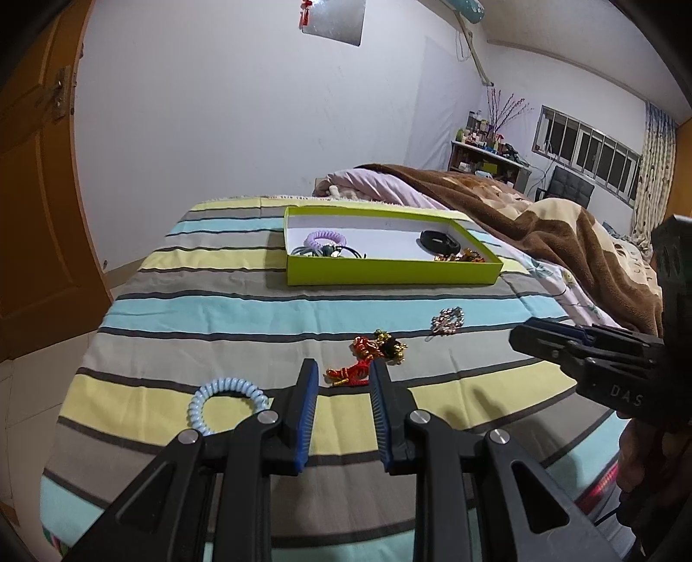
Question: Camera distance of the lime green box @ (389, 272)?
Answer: Depth: 10.9 inches.

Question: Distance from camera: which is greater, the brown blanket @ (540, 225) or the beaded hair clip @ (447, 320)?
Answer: That would be the brown blanket.

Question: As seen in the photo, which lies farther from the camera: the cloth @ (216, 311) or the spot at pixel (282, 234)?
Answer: That would be the spot at pixel (282, 234).

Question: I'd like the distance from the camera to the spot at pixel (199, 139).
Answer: I'd say 35.9 inches.

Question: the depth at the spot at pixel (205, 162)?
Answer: Looks like 39.2 inches.

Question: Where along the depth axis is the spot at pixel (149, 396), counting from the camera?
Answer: 5.7 inches or so.

